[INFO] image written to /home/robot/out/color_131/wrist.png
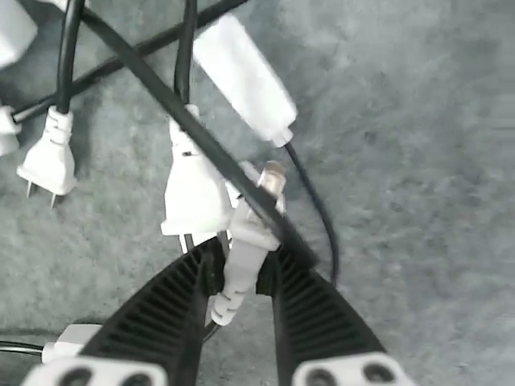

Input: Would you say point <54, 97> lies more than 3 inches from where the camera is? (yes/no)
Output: Yes.
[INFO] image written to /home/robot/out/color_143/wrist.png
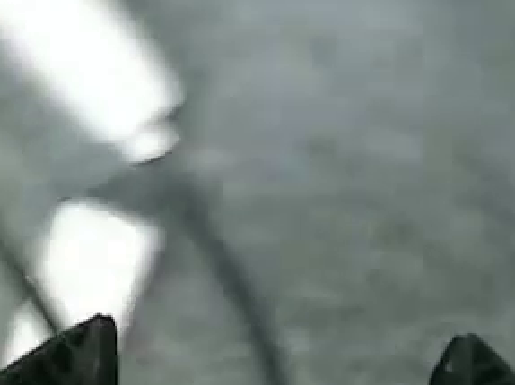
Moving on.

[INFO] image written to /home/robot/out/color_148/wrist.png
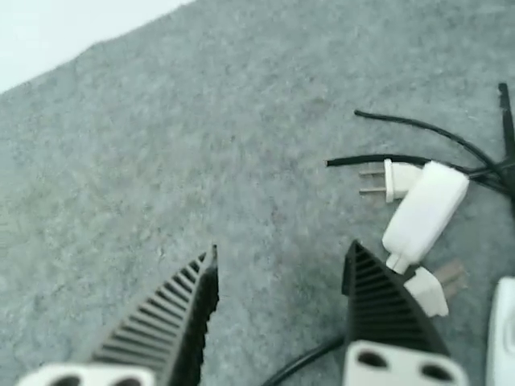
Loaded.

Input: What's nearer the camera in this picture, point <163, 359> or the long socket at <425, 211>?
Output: point <163, 359>
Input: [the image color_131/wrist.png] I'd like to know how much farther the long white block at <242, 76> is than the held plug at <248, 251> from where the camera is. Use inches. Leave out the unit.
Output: 1.1
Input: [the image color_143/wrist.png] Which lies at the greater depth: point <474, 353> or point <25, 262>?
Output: point <25, 262>
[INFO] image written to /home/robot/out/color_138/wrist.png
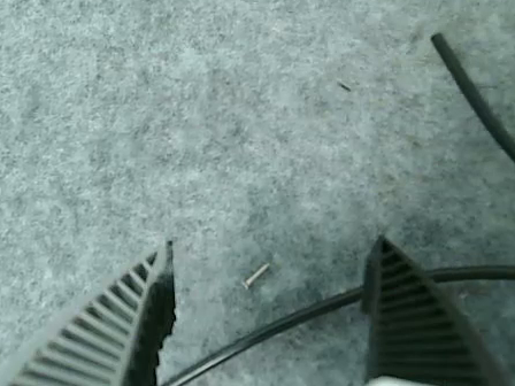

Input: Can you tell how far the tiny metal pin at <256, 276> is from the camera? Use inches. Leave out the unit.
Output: 6.4
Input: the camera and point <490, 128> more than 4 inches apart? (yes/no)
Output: Yes.
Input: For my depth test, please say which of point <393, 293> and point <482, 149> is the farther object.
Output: point <482, 149>
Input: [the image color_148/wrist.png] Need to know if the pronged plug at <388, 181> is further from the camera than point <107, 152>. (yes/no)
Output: No.
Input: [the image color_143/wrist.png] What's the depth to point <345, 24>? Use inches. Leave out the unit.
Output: 8.5
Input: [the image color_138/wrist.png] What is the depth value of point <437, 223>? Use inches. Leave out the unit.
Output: 6.2
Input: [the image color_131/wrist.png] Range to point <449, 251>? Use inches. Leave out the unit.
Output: 8.0
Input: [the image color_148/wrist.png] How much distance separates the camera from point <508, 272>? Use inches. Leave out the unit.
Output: 6.7
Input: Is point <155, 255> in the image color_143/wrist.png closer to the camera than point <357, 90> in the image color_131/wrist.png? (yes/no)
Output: No.
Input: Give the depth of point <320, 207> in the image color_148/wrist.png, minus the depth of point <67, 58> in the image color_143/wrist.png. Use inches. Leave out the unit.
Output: 1.3
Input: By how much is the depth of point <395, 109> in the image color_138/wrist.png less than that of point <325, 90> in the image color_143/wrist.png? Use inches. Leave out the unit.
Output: 2.1
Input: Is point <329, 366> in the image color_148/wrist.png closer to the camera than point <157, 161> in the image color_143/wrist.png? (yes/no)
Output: Yes.
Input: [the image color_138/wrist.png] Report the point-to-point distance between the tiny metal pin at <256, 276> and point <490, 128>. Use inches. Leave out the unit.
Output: 3.3
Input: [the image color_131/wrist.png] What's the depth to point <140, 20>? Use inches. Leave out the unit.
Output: 6.4
